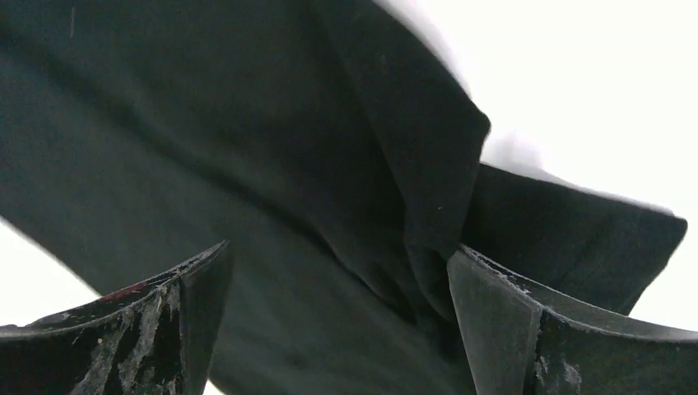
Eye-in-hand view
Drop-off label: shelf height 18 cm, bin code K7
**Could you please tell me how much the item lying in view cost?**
I'm sorry, but the photo can't show what it cost.

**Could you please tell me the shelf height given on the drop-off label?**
18 cm

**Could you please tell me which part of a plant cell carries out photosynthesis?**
The chloroplast

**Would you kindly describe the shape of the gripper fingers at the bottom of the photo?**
They are wedge-like, with ends that come towards the middle of the view.

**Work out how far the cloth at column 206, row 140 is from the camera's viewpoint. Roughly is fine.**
Approx. 0.17m

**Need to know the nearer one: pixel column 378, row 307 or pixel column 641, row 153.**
Pixel column 641, row 153

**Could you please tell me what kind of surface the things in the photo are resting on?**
A plain white surface

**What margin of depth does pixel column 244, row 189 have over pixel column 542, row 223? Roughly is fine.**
Approx. 0.04m

